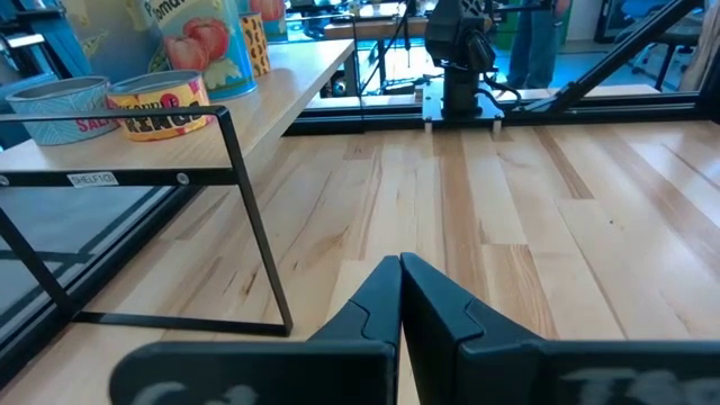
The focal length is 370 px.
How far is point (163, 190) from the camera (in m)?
0.463
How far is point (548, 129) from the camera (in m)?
0.552
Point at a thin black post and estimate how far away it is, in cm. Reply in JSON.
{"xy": [223, 114], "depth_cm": 18.9}
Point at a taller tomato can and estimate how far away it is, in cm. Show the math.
Location: (198, 23)
Edges: (168, 54), (241, 36)
Apparent span = √((241 - 168)² + (54 - 36)²) = 75 px
Actual span ≈ 6.1 cm
Distance from the camera = focal length · actual span / apparent span = 370 · 6.1 / 75 = 30.1 cm
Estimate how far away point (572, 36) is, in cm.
366.2
